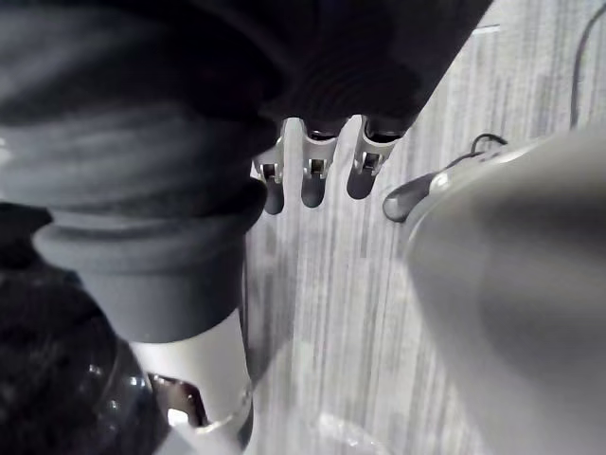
How far is the point at <573, 191> from me, looking through this camera? Round it. Say it as you would aloud. -> seventeen centimetres
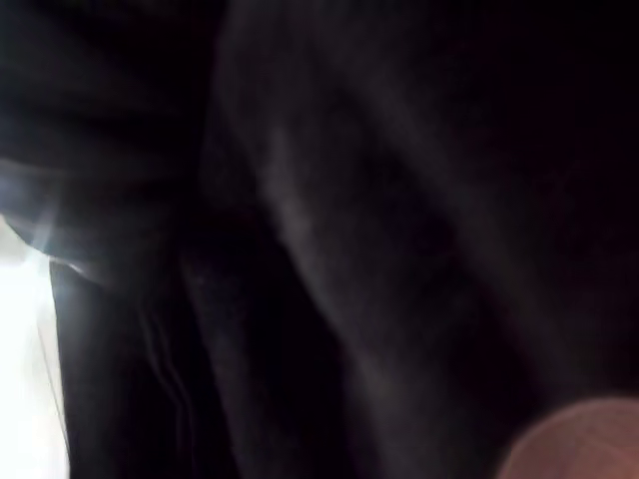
How far is the point at <453, 450> from me, looking through this camera? Round it. Say it as you would aloud. -> seven centimetres
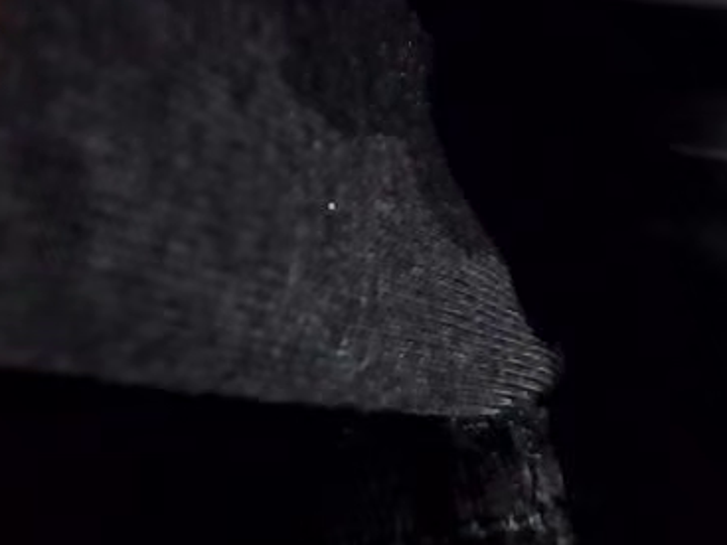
How far is the point at <232, 285> from me, looking through this camera? Round it. Say it as you would aloud. -> nine centimetres
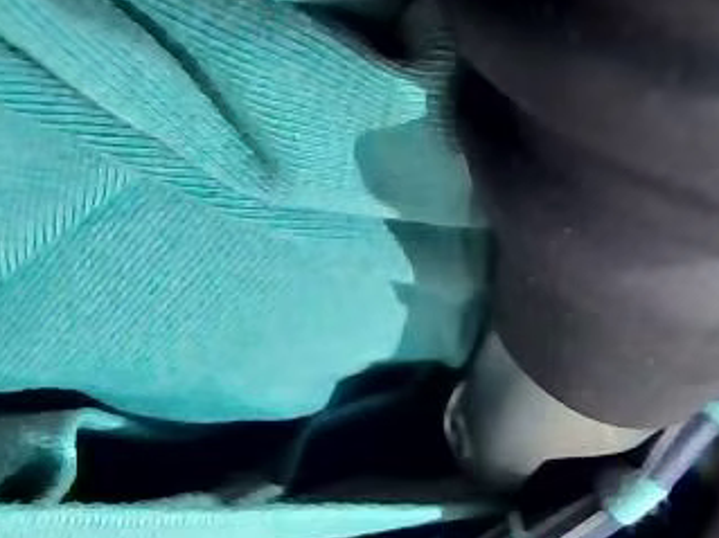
How far is the point at <145, 160> from me, looking through this camera? Round it. Say it as you would aloud. -> seven centimetres
